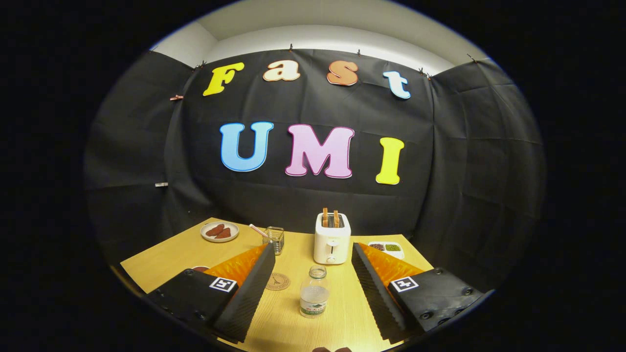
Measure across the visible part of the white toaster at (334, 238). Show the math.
Real size: about 12.0 cm
Endpoints: (314, 237), (350, 240)
Size in pixels = sqrt((350 - 314)^2 + (240 - 237)^2) = 36 px
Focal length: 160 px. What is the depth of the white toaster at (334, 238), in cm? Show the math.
Distance = focal length * real size / size in pixels = 160 * 12.0 / 36 = 53.3 cm
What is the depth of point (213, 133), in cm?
77.9
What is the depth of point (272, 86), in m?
0.749
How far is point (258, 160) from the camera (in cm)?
79.6
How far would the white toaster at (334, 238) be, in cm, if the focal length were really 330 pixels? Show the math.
Distance = focal length * real size / size in pixels = 330 * 12.0 / 36 = 110.0 cm
